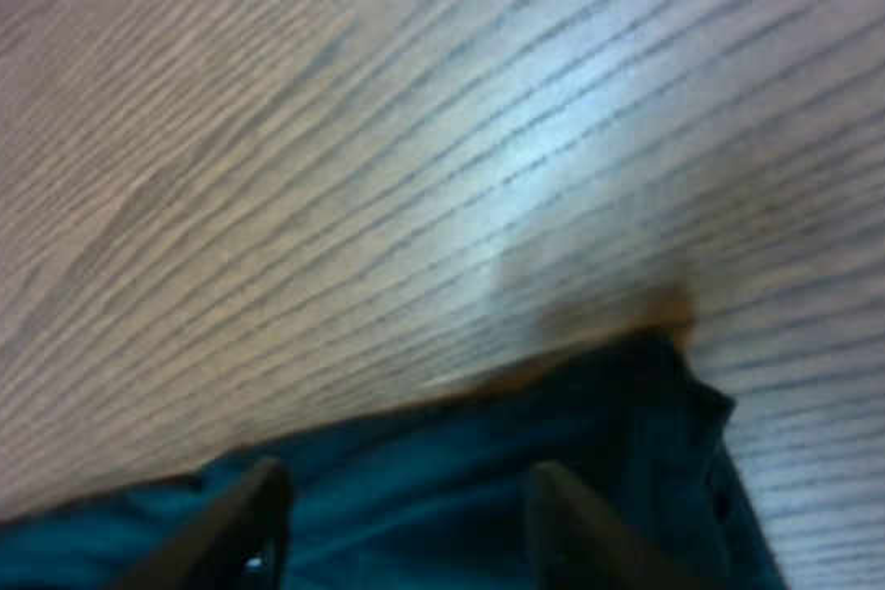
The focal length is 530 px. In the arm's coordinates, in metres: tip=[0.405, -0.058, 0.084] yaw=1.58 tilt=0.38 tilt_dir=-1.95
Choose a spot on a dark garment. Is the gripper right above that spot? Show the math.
Dark garment: pixel (408, 477)
Where the gripper would land: (503, 325)
Offset right in the picture ≈ -0.028 m
Offset up in the picture ≈ -0.056 m
Picture right, in the arm's axes = (cos(yaw), sin(yaw)) = (cos(1.58), sin(1.58)) = (-0.009, 1.000)
Picture up, in the arm's axes = (-sin(yaw), cos(yaw)) = (-1.000, -0.009)
Move = offset right × picture right + offset up × picture up = -0.028 × (-0.009, 1.000) + (-0.056) × (-1.000, -0.009) = (0.056, -0.027) m
New position = tip + move = (0.405, -0.058) + (0.056, -0.027) = (0.461, -0.085) m
Distance to move = √(0.056² + (-0.027)²) = 0.062 m
Lined up (within 0.02 m)? 0.062 ≥ 0.02, so no
